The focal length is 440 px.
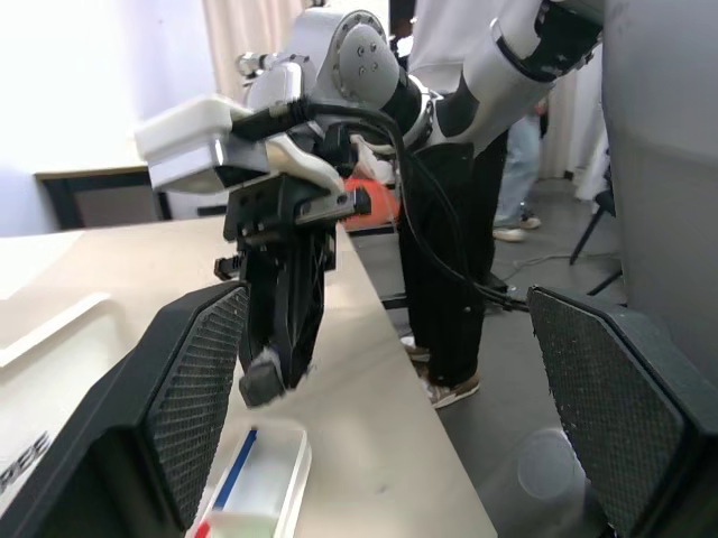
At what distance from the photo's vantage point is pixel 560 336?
0.295 feet

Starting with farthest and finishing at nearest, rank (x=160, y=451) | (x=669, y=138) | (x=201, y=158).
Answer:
(x=669, y=138) > (x=201, y=158) > (x=160, y=451)

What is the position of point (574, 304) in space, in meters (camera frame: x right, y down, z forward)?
(0.042, 0.007, 0.085)

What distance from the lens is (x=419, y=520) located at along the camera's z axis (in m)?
0.213

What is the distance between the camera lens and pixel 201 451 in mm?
75

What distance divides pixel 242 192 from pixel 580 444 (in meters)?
0.198

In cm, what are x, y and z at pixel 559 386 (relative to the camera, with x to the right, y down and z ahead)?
(4.1, 2.4, 9.0)

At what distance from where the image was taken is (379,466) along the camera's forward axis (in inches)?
9.63

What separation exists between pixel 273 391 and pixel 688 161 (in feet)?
0.801

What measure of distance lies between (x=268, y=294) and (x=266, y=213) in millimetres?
41

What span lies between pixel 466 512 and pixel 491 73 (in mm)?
293

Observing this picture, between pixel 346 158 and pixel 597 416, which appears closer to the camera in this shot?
pixel 597 416

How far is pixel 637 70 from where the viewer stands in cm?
25.3

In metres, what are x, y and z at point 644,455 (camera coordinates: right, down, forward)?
(0.042, 0.027, 0.064)

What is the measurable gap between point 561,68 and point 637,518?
323mm

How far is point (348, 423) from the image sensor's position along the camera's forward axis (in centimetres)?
27.7

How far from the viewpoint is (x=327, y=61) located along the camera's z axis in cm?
26.6

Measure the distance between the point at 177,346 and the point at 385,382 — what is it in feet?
0.862

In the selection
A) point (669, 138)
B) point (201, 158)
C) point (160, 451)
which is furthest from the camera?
point (669, 138)

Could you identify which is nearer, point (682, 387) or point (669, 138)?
point (682, 387)

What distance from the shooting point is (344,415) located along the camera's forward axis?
0.286 metres

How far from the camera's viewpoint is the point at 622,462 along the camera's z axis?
0.069 m

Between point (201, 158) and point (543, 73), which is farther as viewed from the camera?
point (543, 73)
